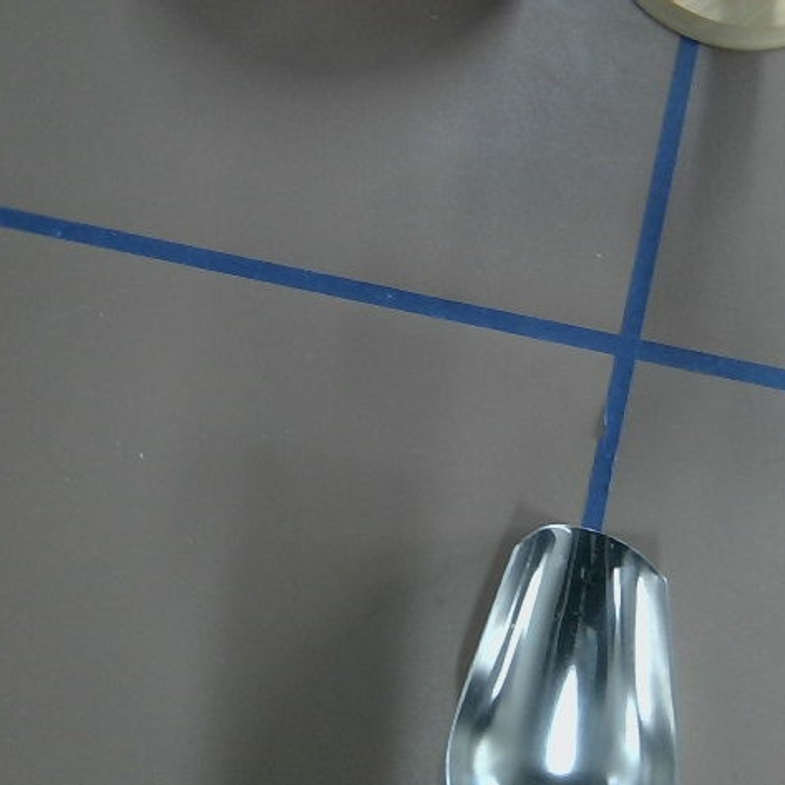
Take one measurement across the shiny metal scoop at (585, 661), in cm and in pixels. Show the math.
True span ~ 8.7 cm
Edges: (473, 661), (669, 661)
Span in pixels = 669 - 473 = 196 px
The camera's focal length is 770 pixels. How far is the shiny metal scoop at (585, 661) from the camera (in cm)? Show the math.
Depth = focal length * true span / span in pixels = 770 * 8.7 / 196 = 34.2 cm
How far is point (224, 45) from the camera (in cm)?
38.8
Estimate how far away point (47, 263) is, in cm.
38.2
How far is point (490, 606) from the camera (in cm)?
36.2
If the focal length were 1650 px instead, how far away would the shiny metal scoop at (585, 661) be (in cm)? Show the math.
Depth = focal length * true span / span in pixels = 1650 * 8.7 / 196 = 73.2 cm
